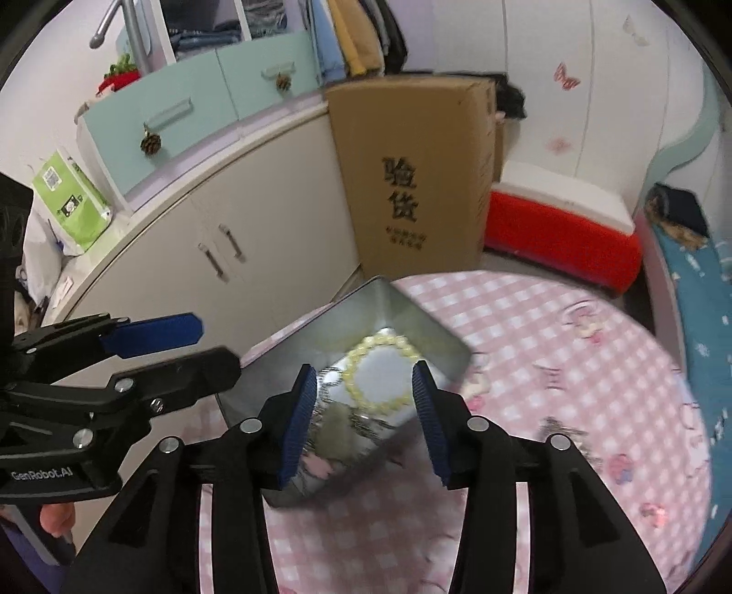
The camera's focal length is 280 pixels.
farther from lens, the red storage bench near 562,237 or the greenish pendant near 338,434:
the red storage bench
farther from lens, pixel 518,420 or the tall cardboard box near 421,178:
the tall cardboard box near 421,178
farther from lens, the pink checked cloth near 572,366 or pixel 409,166:
pixel 409,166
farther from lens, pixel 246,387 or pixel 364,314:
pixel 364,314
farther from lens, the open silver metal tin near 393,311 or pixel 274,236:
pixel 274,236
farther from lens, pixel 183,324 or pixel 464,440:
pixel 183,324
